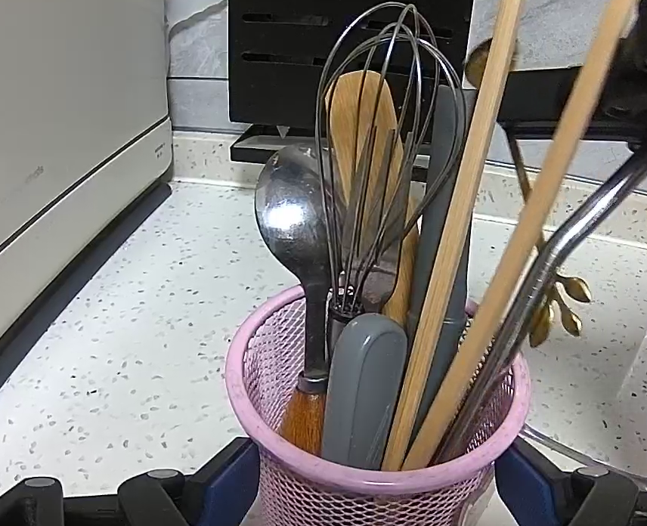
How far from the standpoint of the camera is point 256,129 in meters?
0.44

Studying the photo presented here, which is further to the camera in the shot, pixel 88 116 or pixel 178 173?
pixel 178 173

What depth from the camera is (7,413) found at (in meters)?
0.26

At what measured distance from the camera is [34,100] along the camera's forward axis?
0.27 meters

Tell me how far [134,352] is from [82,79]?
0.558 ft

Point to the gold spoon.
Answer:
[577, 289]

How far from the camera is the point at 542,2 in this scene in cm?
34.7

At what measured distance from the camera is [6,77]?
24.6 centimetres

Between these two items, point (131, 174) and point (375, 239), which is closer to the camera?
point (375, 239)

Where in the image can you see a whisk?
(391, 111)

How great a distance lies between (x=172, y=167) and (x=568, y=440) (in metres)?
0.38

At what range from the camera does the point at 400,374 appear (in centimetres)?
14.1

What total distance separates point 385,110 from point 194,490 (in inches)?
4.66

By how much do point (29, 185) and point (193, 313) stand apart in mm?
124

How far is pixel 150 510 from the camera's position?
0.08 m

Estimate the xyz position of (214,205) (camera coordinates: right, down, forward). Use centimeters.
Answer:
(-8.7, -4.6, 44.1)

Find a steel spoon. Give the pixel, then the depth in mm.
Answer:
(297, 221), 166 mm

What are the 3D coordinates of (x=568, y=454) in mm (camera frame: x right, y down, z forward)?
(117, 91, 241)

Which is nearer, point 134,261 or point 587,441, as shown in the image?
point 587,441

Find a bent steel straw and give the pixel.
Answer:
(577, 231)

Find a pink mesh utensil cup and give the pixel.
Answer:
[382,489]

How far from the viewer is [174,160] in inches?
18.55
